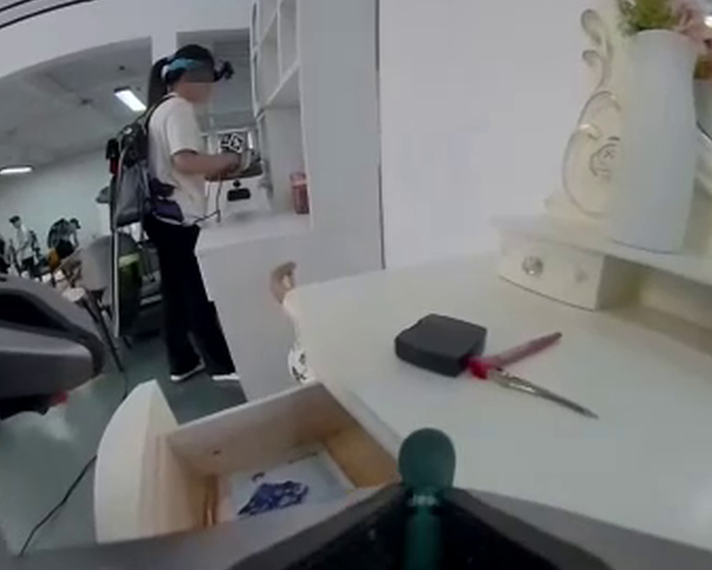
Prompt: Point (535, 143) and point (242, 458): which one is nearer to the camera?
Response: Point (242, 458).

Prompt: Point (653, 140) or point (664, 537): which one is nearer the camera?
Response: Point (664, 537).

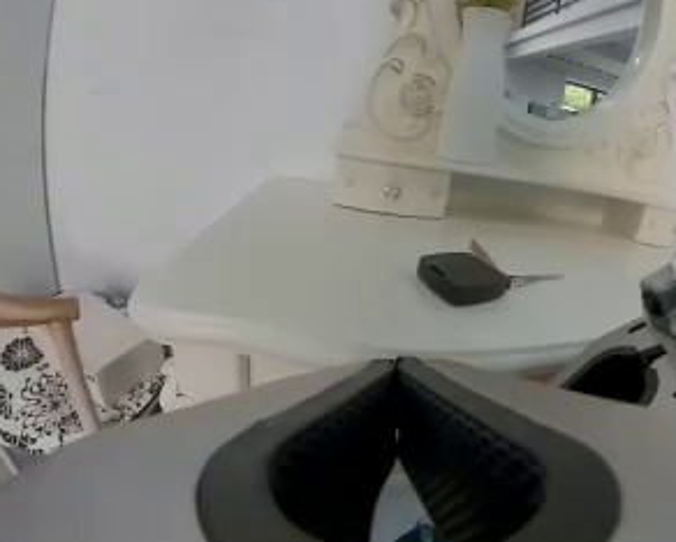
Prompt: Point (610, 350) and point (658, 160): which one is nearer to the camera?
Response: Point (610, 350).

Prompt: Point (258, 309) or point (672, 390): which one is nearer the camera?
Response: Point (672, 390).

